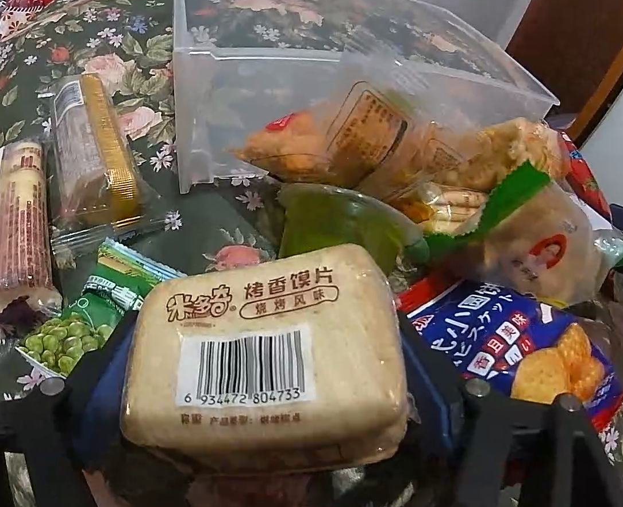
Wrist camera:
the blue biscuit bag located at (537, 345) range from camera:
10.3 centimetres
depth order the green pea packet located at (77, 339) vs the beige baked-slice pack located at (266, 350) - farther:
The green pea packet
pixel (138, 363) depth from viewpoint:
7.6 centimetres
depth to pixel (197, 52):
10.8 centimetres
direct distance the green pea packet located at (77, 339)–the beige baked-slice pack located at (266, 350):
7.7 centimetres
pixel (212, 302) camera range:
8.7 centimetres
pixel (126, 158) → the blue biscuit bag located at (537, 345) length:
18.4 centimetres
